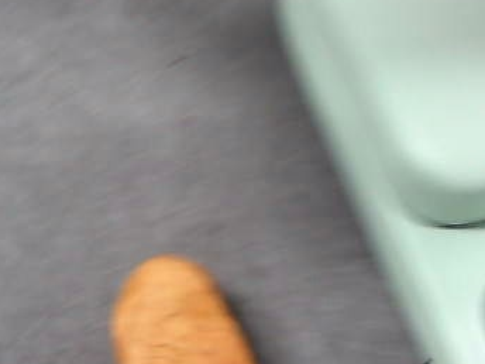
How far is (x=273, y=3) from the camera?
1.327 feet

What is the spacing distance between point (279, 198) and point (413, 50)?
0.330 feet

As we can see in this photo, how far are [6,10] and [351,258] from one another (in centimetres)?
24.2

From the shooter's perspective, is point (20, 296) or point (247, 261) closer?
point (20, 296)

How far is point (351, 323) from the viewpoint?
30.1 centimetres

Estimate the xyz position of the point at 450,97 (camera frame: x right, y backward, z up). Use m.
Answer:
(0.084, -0.262, 0.033)

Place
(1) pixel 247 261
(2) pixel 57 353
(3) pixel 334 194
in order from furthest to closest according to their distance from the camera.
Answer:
(3) pixel 334 194 > (1) pixel 247 261 > (2) pixel 57 353

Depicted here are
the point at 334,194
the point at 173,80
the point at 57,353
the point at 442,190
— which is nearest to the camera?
the point at 442,190

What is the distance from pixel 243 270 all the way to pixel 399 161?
96 mm

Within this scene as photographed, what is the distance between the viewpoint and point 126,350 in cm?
24.3

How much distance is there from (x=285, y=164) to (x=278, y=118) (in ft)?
0.098

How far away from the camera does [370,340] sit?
0.976ft

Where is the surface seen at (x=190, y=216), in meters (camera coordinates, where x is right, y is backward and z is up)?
(-0.026, -0.321, -0.017)

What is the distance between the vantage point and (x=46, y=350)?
27.8cm

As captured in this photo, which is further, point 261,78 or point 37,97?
point 261,78

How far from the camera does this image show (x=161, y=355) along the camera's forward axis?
0.791ft

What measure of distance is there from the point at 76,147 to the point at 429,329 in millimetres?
196

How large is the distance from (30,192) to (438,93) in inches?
7.75

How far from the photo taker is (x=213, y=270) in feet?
1.009

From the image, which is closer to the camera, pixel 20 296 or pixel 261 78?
pixel 20 296

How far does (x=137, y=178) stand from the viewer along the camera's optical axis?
0.329 meters

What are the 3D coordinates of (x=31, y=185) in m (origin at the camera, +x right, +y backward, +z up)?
(-0.106, -0.319, -0.002)

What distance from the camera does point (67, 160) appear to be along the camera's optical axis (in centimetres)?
32.9
